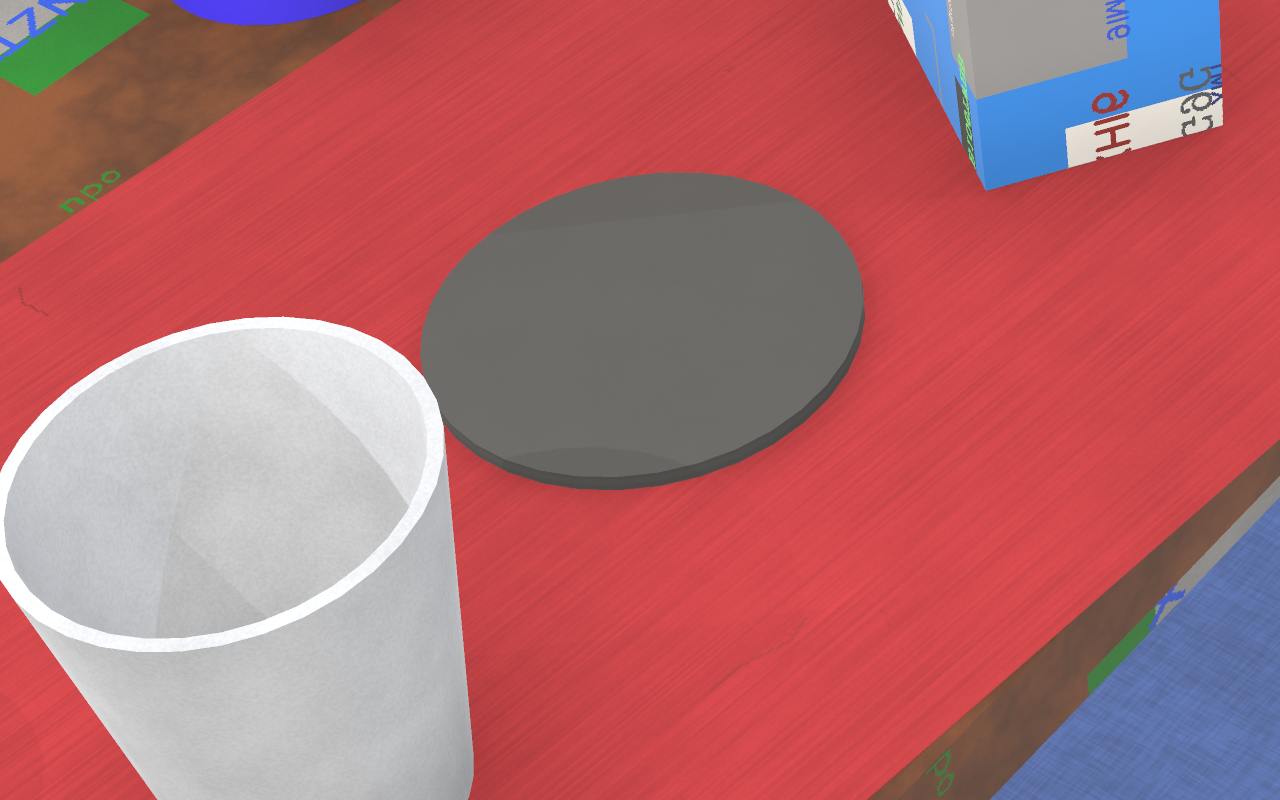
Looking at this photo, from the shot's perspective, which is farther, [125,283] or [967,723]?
[125,283]

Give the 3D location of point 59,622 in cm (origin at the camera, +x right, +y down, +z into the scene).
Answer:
(-9.8, 3.8, 50.1)

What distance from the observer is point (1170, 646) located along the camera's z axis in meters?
1.658

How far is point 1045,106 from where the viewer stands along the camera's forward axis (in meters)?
0.664

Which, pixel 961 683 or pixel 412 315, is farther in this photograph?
pixel 412 315

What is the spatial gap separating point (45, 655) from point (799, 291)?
0.181 m

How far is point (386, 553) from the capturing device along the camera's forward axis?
0.501 metres

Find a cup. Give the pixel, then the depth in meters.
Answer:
[240, 533], 0.574 meters

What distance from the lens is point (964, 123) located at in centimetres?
67.9

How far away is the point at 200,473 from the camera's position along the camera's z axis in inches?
22.23

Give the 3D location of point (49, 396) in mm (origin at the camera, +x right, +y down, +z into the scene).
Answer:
(-135, -1, 679)

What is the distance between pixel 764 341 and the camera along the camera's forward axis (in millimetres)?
647

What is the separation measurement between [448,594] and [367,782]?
0.122ft

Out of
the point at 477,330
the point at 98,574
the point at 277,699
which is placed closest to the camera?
the point at 277,699

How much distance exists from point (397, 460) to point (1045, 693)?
139mm

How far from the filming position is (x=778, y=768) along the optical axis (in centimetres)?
56.6

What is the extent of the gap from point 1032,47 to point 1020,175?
0.116 feet

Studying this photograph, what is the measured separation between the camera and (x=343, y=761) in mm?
527
